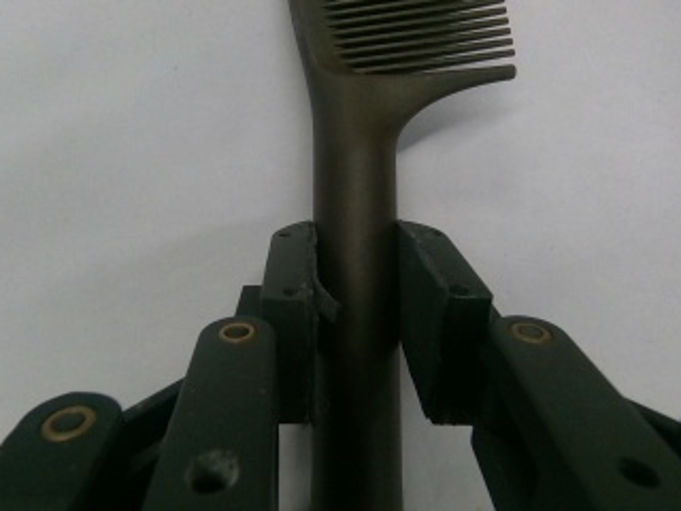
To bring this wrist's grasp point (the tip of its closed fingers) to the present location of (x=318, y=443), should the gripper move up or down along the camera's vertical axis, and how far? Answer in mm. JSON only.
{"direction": "down", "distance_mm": 33}

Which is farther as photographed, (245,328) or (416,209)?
(416,209)

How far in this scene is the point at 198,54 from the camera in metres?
0.119

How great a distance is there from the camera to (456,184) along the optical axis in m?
0.118

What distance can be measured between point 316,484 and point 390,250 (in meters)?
0.046

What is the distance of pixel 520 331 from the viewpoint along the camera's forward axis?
0.071 m

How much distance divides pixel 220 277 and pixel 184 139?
0.037 metres

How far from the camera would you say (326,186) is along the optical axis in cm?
9.3

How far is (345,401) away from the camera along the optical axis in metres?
0.084

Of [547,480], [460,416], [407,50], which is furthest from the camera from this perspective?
[407,50]

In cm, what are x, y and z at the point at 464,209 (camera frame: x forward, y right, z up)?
(11.7, 3.1, 1.1)

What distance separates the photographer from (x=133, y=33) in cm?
11.8

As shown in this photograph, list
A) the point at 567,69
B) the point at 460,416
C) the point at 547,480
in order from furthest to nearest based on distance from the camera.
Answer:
the point at 567,69 > the point at 460,416 > the point at 547,480

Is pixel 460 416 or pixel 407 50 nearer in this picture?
pixel 460 416

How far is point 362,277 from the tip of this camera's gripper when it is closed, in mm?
24

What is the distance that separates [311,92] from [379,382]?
0.062 metres

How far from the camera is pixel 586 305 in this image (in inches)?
4.56

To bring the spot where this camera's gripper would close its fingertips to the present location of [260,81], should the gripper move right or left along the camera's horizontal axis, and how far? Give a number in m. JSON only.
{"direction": "left", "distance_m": 0.023}

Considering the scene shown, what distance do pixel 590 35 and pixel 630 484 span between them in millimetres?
119

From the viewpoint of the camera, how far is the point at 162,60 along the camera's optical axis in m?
0.118

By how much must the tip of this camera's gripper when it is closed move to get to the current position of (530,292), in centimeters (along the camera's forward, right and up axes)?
(0.4, 4.4, -0.7)

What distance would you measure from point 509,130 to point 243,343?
91mm

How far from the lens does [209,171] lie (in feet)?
0.376

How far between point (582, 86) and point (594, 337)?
0.211 feet

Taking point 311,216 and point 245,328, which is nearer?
point 245,328

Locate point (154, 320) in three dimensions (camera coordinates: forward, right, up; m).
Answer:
(0.109, -0.045, -0.016)

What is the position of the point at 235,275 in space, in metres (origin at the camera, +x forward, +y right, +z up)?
(0.112, -0.026, -0.005)
